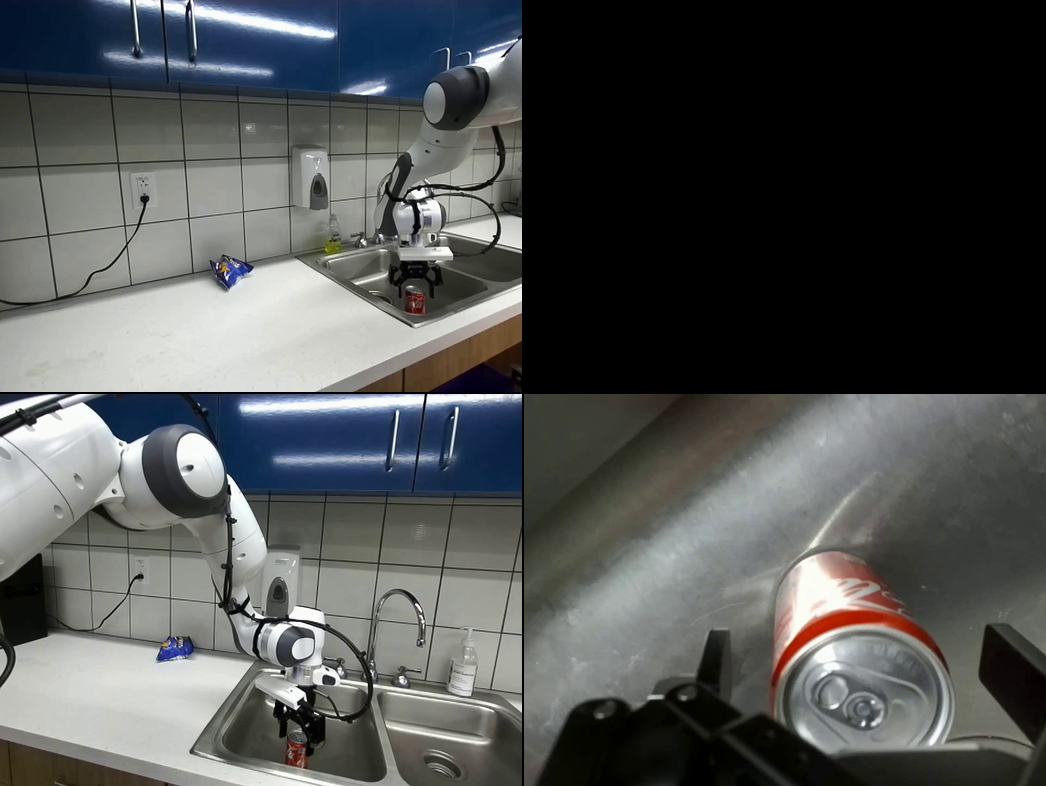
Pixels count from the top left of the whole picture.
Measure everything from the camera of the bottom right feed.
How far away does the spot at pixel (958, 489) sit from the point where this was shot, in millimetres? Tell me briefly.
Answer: 228 millimeters.
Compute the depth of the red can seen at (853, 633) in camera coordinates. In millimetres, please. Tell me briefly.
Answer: Estimated at 142 millimeters.
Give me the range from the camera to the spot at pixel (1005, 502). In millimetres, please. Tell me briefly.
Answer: 230 millimeters.
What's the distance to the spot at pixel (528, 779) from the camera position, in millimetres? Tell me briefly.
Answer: Estimated at 223 millimeters.
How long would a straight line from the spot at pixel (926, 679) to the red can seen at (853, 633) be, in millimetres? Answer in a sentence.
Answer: I get 26 millimeters.
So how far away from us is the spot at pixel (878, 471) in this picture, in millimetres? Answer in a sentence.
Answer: It's roughly 226 millimeters from the lens.
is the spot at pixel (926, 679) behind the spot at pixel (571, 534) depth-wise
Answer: nope
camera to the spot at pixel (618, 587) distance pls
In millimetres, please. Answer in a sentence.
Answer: The depth is 232 millimeters.
